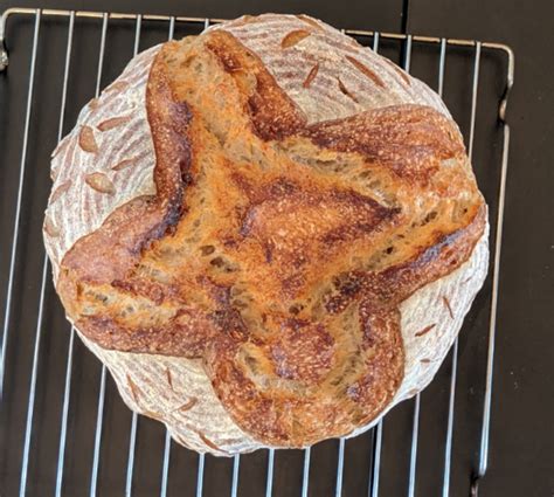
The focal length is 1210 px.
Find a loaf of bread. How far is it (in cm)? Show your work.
Pixel: (265, 235)
Opposite edges: (59, 147), (462, 316)
Span in pixels = sqrt((462 - 59)**2 + (316 - 147)**2) = 437 px
Real span ~ 22.5 cm
Depth = focal length * real span / span in pixels = 1210 * 22.5 / 437 = 62.3 cm
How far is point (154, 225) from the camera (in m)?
0.616
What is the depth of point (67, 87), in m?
0.806
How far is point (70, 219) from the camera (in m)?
0.656
